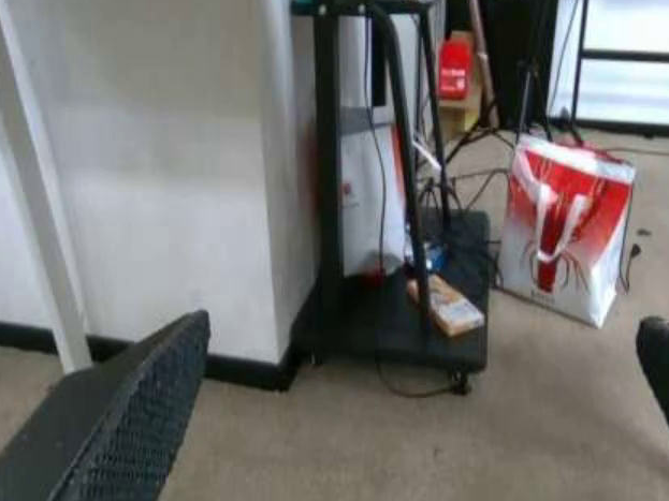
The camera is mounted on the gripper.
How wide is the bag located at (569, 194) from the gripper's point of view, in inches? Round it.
About 11 inches
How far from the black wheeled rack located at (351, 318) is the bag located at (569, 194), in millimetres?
About 557 millimetres
